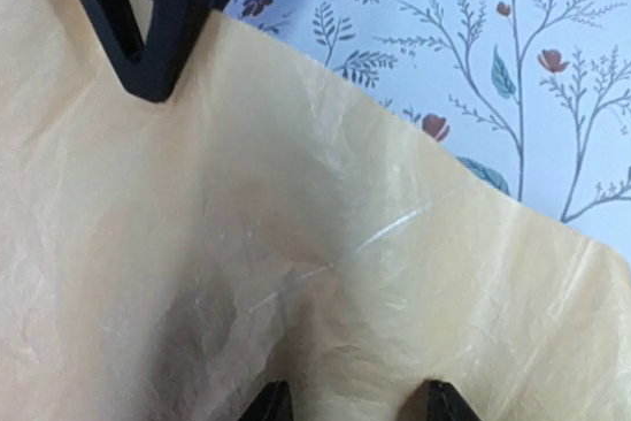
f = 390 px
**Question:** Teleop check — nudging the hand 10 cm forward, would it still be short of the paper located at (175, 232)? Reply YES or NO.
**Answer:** NO

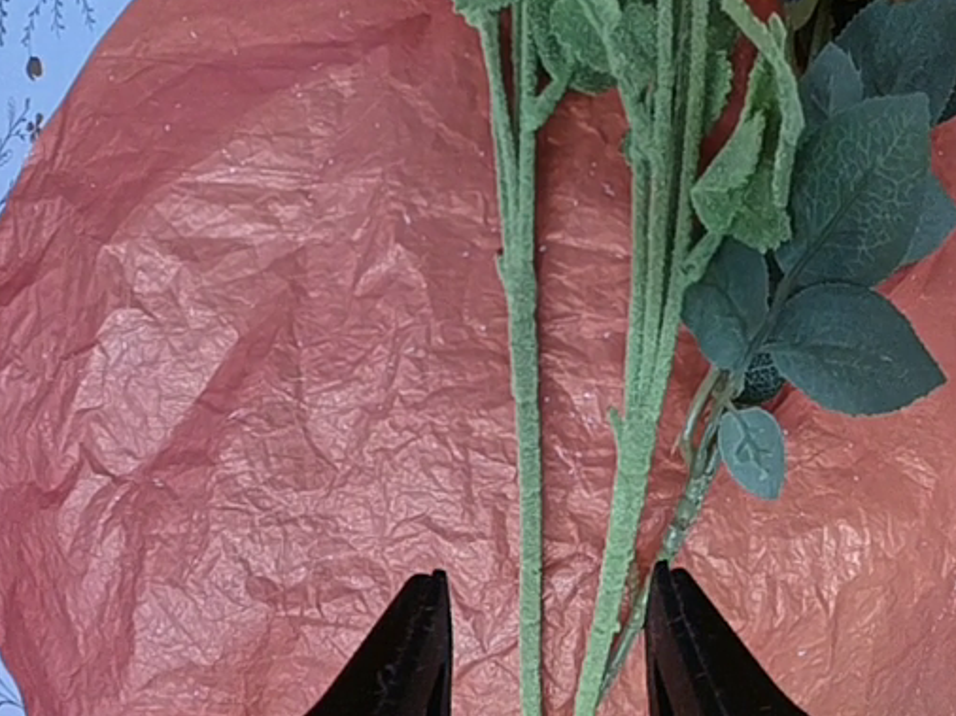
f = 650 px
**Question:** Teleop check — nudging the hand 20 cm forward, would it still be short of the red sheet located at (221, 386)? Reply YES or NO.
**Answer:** NO

